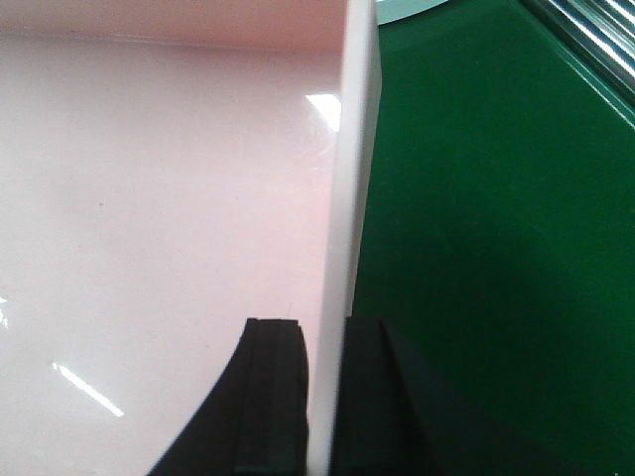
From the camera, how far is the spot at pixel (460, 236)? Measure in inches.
16.1 in
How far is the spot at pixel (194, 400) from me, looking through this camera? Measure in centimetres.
20.9 cm
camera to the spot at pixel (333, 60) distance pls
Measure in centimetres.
21.9 cm
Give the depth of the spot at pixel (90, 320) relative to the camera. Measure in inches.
8.8 in
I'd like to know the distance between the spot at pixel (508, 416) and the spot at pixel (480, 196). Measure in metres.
0.173 m
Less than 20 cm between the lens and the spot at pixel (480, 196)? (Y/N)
N
